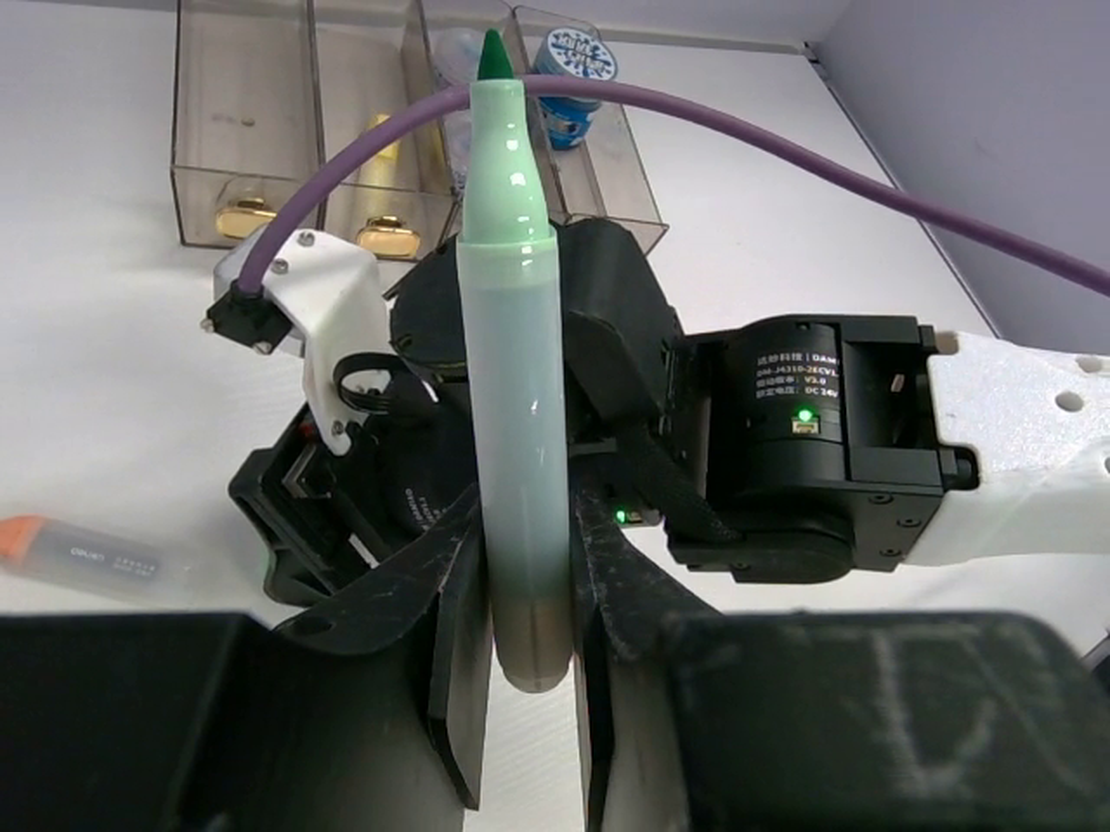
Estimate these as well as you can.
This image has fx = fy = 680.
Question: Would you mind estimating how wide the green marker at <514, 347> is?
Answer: Best guess: 1.3 centimetres.

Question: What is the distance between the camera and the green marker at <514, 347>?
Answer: The camera is 9.3 centimetres from the green marker at <514, 347>.

